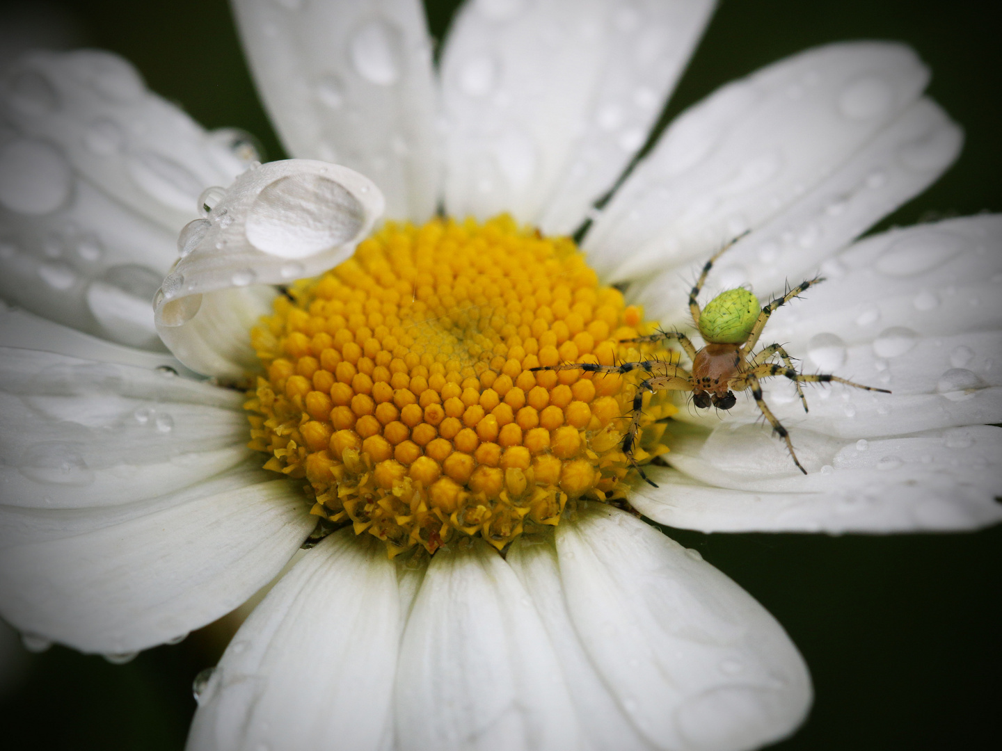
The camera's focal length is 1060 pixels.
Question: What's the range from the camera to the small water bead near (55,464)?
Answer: 3.4 cm

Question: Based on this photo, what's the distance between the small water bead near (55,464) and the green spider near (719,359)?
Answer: 2.3 cm

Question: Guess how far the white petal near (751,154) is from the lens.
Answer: 4.3 cm

